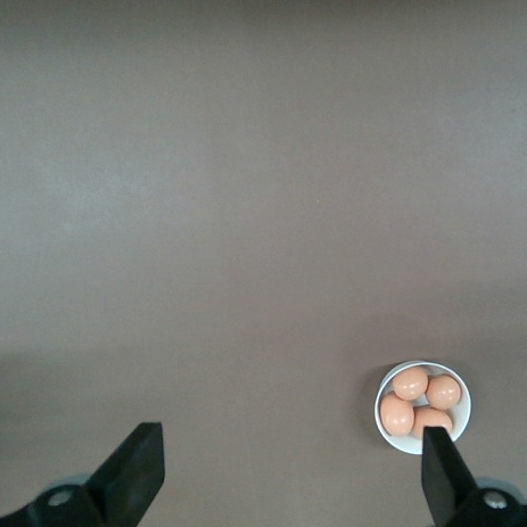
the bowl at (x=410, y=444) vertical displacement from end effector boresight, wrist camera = 0.194 meters down
